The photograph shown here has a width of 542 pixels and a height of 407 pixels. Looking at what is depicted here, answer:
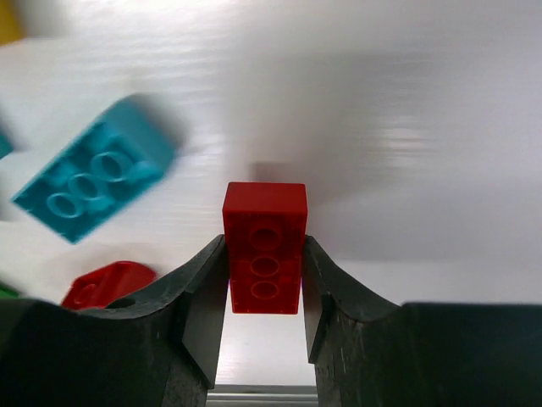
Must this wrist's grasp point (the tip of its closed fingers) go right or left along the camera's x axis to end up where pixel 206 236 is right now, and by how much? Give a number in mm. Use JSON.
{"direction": "left", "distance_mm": 33}

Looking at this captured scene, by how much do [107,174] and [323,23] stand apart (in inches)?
3.95

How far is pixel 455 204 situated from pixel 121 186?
15.3 centimetres

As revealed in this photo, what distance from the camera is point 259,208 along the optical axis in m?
0.125

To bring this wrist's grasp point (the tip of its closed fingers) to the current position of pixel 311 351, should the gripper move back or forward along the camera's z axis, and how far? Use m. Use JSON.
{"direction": "back", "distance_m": 0.051}

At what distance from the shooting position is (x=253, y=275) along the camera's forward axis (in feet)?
0.470

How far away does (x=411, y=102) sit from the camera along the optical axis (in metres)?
0.133

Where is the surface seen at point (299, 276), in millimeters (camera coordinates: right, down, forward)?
(9, 33, 145)

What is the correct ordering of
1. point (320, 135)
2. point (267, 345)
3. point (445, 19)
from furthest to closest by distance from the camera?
point (267, 345), point (320, 135), point (445, 19)

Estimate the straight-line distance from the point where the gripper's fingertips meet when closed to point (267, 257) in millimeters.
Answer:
15

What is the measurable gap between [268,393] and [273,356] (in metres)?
0.063

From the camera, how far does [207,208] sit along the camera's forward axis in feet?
0.544

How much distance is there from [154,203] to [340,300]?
117 mm

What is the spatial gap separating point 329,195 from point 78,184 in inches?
4.30

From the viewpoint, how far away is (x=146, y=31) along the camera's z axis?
0.120m

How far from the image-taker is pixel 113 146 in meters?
0.126

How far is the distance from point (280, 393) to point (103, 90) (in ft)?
0.872

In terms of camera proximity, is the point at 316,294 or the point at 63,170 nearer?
the point at 316,294

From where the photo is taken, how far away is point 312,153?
0.482ft

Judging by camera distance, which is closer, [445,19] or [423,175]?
[445,19]

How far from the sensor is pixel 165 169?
0.133m

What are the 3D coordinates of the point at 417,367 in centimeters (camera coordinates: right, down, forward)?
(1.4, 1.6, 3.2)

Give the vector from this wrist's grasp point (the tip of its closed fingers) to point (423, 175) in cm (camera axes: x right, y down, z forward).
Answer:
(7.3, -3.1, 0.3)

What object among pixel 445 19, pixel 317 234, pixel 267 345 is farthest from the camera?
pixel 267 345

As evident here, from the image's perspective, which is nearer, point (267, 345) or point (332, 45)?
point (332, 45)

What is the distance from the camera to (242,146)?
0.479 feet

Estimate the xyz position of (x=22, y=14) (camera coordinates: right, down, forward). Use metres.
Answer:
(-0.091, -0.066, 0.118)
